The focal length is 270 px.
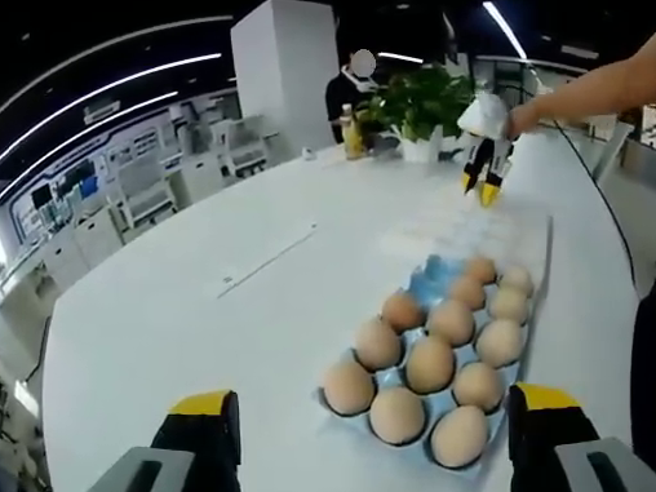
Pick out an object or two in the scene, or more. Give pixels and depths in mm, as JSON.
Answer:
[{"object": "yellow bottle", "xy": [353, 141], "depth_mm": 942}, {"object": "white tray", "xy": [444, 224], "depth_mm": 414}, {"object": "potted plant", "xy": [420, 100], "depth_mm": 667}, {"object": "big round white table", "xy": [180, 326], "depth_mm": 354}]

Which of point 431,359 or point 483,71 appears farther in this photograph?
point 483,71

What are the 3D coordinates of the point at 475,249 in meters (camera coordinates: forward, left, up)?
(0.343, -0.204, -0.003)

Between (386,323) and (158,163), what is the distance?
8.451 feet

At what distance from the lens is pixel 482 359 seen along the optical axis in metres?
0.188

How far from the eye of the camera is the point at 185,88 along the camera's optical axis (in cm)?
400.7

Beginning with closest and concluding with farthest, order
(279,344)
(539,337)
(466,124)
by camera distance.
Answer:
(539,337) → (279,344) → (466,124)

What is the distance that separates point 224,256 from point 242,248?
0.128 ft

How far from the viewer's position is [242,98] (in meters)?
3.250

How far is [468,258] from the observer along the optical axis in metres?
0.293

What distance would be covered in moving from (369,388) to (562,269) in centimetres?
32.7

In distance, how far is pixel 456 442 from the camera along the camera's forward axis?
0.427ft

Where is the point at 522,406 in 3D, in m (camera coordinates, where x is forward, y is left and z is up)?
(0.069, -0.069, -0.059)

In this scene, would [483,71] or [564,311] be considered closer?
[564,311]

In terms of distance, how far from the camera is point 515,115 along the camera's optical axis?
0.335 m

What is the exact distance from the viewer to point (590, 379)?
5.80 inches

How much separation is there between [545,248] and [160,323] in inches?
24.37

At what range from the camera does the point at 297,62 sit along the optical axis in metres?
2.738
